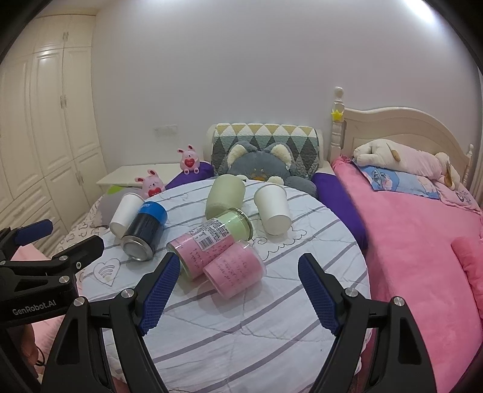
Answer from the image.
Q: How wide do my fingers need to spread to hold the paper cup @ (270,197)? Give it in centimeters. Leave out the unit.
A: 5.9
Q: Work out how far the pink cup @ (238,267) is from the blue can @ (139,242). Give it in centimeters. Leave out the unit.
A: 17.1
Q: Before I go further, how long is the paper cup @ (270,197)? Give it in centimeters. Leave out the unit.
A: 10.4
